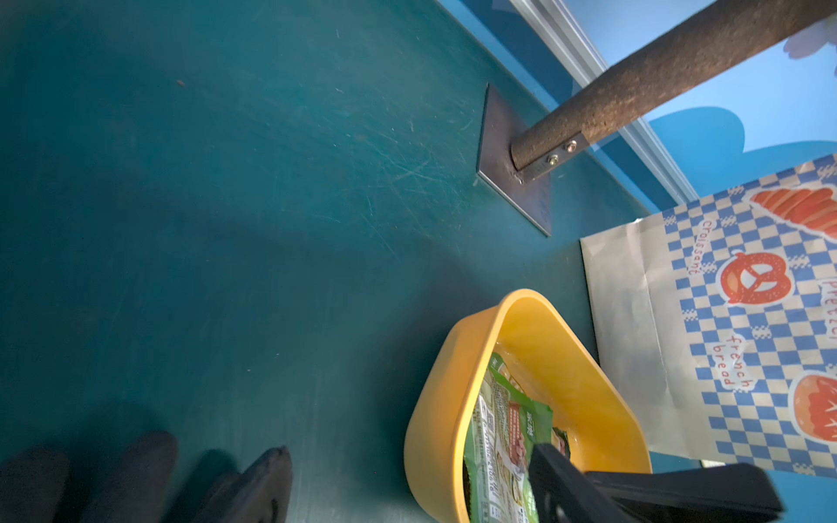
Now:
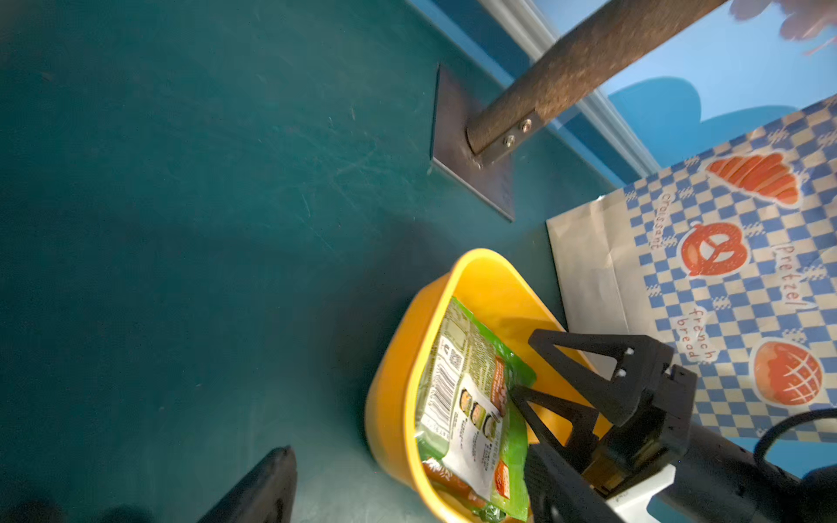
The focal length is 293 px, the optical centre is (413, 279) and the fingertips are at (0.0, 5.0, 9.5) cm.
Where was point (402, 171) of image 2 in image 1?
[451, 181]
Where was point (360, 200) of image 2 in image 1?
[414, 204]
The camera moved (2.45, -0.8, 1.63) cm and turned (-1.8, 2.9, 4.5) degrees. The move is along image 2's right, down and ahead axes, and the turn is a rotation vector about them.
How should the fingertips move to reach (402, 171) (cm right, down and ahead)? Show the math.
Match in image 1: (451, 181)
Lens distortion: small
Corrected for the turn = (451, 181) rotated by (1.8, -2.9, -4.5) degrees = (428, 169)
Parallax in x = 428 - 402 = 26 px
Pixels from centre = 428 - 413 = 15 px
Depth = (focal length · move right - pixels from centre · move ahead) / parallax = (293 · 2.45 - 15 · 1.63) / 26 = (717.85 - 24.45) / 26 = 693.4 / 26 = 26.7 cm
Right of the camera ≈ -1.1 cm
Down from the camera ≈ -9.2 cm
From the fingertips = (right, down, depth) - fingertips = (-1.1, -9.2, 26.7) - (0.0, 5.0, 9.5) = (-1.1, -14.2, 17.2) cm
Between the fingers? no
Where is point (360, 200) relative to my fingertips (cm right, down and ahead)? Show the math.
Match in image 1: (414, 204)
Lens distortion: small
Corrected for the turn = (414, 204) rotated by (1.8, -2.9, -4.5) degrees = (393, 195)
Parallax in x = 393 - 360 = 33 px
Pixels from centre = 393 - 413 = -20 px
Depth = (focal length · move right - pixels from centre · move ahead) / parallax = (293 · 2.45 - (-20) · 1.63) / 33 = (717.85 - (-32.6)) / 33 = 750.45 / 33 = 22.7 cm
Right of the camera ≈ -4.2 cm
Down from the camera ≈ -5.8 cm
From the fingertips = (right, down, depth) - fingertips = (-4.2, -5.8, 22.7) - (0.0, 5.0, 9.5) = (-4.2, -10.8, 13.2) cm
Between the fingers? no
